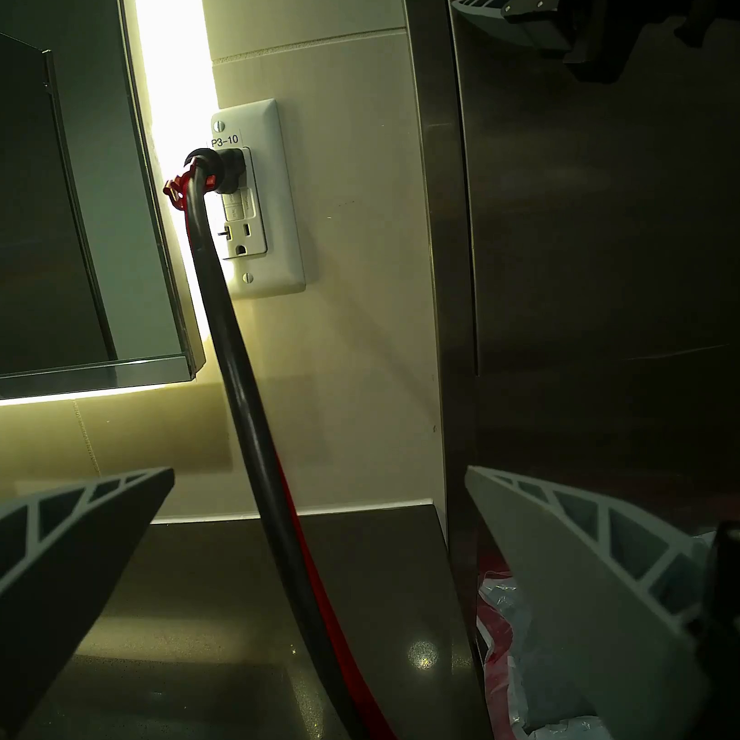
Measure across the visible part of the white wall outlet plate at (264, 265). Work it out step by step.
Actual span ≈ 12.1 cm
Edge pixels: (234, 107), (264, 295)
Span in pixels = sqrt((264 - 234)^2 + (295 - 107)^2) = 190 px
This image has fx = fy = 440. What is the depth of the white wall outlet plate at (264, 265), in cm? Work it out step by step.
Distance from the camera = focal length * actual span / span in pixels = 440 * 12.1 / 190 = 28.0 cm
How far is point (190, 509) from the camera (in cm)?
36.5
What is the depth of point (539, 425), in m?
0.321
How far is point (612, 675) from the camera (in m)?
0.058
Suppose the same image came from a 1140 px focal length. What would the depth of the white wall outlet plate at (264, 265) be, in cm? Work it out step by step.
Distance from the camera = focal length * actual span / span in pixels = 1140 * 12.1 / 190 = 72.6 cm
